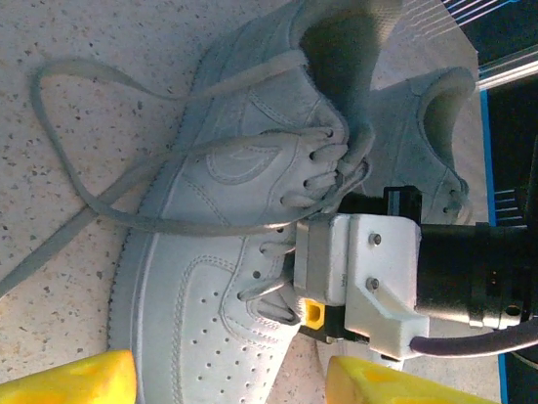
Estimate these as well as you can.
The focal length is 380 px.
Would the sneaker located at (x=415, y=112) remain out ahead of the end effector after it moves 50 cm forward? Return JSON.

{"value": false}

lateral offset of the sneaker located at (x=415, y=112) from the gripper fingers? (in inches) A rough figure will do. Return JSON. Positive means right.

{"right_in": 6}

